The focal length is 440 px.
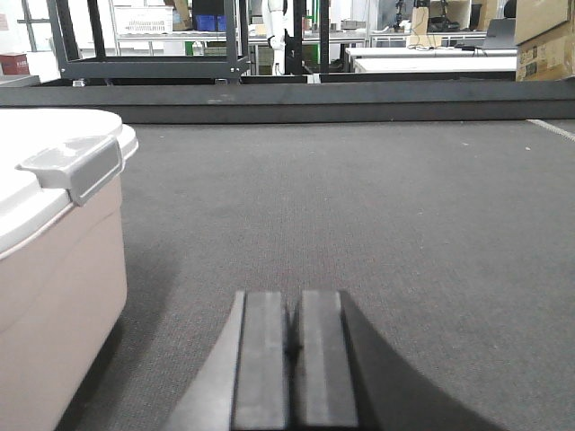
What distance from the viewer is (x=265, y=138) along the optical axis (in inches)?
33.33

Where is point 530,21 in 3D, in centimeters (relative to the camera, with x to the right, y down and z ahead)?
(56.1, -41.3, 104.3)

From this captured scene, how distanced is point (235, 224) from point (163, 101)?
51.8cm

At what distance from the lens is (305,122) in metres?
0.935

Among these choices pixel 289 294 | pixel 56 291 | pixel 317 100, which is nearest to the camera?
pixel 56 291

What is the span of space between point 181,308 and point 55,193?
17.2 cm

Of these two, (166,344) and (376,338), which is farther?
(166,344)

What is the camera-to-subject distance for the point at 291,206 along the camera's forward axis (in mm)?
561

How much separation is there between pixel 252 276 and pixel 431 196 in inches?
11.20

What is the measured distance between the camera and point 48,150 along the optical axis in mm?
252

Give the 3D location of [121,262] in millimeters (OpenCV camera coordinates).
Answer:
(-123, 47, 329)

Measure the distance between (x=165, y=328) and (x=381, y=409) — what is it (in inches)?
11.98

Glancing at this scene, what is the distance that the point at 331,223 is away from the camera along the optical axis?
51.4 cm

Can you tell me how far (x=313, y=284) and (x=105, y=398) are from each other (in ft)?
0.607

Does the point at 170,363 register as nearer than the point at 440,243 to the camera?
Yes

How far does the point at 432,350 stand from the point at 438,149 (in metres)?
0.511

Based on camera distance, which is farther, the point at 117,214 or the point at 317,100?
the point at 317,100

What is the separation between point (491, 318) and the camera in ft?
1.141

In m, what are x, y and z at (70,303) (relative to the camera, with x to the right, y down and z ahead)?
(-0.126, 0.060, 0.259)

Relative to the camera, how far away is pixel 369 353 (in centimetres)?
8.5

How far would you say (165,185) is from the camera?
2.084 ft

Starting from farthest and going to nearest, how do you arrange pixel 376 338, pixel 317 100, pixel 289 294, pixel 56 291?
pixel 317 100, pixel 289 294, pixel 56 291, pixel 376 338

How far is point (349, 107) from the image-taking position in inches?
36.35
